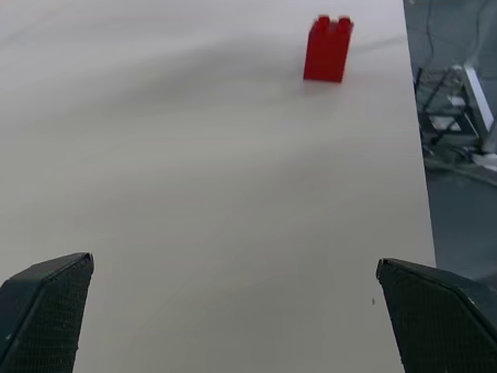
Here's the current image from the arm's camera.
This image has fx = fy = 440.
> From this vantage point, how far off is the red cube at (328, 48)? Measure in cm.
Somewhere near 32.6 cm.
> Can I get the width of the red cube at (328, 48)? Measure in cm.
Roughly 3.1 cm.
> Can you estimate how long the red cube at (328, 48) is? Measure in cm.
Around 4.6 cm, longest side.
